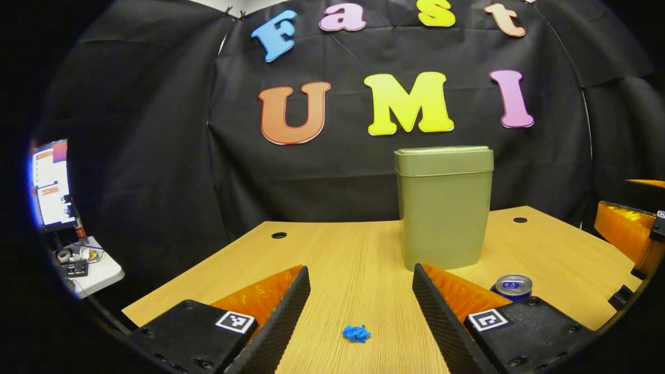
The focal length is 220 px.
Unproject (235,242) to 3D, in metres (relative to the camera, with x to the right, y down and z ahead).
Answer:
(-0.337, 0.216, 0.677)

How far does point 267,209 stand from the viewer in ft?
3.12

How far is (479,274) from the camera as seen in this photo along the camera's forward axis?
355 millimetres

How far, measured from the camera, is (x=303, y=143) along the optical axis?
877 millimetres

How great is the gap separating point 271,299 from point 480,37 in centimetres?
117.9

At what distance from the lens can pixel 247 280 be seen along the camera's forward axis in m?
0.45

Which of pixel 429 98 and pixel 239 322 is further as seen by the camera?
pixel 429 98

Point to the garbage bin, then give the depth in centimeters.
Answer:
[444, 207], 38.4 centimeters

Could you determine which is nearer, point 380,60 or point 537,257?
point 537,257

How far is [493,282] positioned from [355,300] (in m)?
0.28

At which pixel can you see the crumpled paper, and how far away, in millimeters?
(356,334), 250 millimeters

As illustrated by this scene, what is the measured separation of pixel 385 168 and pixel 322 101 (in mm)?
414

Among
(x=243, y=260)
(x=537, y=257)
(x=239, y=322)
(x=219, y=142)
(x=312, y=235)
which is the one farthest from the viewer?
(x=219, y=142)

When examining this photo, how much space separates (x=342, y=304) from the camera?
356mm

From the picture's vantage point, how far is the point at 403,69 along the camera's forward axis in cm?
79.3

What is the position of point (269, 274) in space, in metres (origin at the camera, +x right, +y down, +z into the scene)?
(-0.158, 0.238, 0.479)

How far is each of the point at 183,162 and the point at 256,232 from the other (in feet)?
1.54

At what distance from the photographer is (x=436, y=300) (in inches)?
3.59

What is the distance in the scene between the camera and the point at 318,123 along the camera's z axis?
0.87 m
